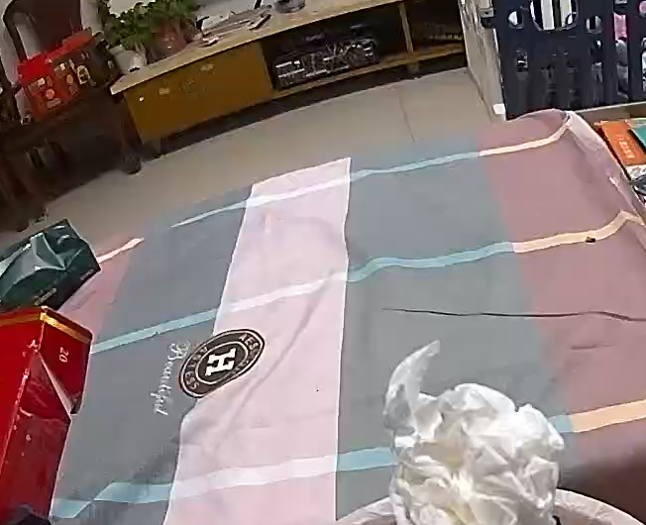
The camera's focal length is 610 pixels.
[request] How far away from the viewer does the spot at 427,327 sit?
[reply] 469 mm
[request] Give me the range from the camera to the spot at 51,469.
[reply] 154 mm
[request] hey which is further back, the spot at 558,51 or the spot at 4,399
[reply] the spot at 558,51
[request] What distance is the spot at 372,171 from the camera at?
[reply] 729 mm
[request] Find the distance between the spot at 427,327 and the spot at 558,51.
[reply] 1409 mm
[request] Find the depth of the spot at 259,288.
[reply] 591 mm
[request] Depth of the spot at 513,200 from the viewer?
[reply] 584 mm
